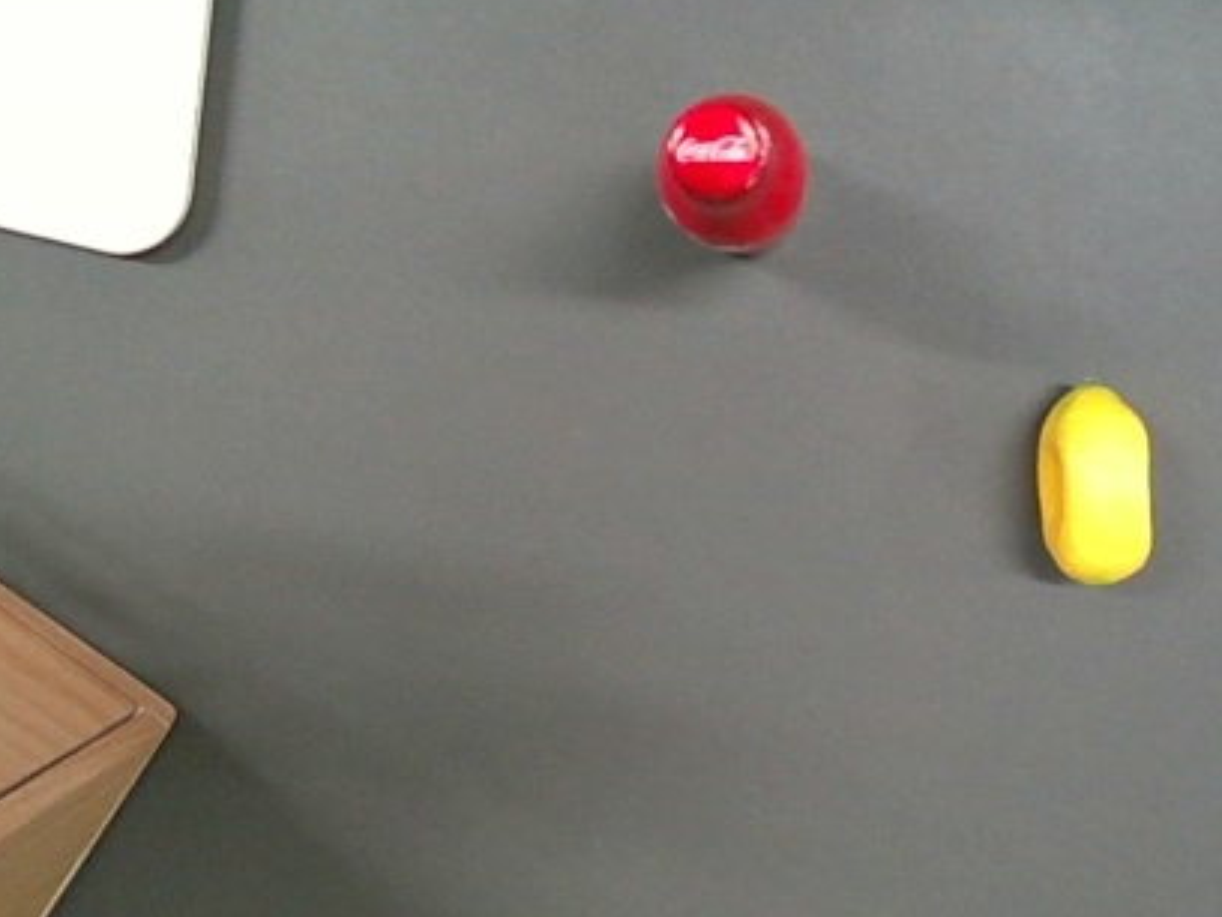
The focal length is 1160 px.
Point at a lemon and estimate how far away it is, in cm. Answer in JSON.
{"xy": [1097, 454], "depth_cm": 47.0}
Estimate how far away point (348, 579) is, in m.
0.548
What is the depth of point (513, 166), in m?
0.499
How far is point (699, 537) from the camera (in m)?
0.533
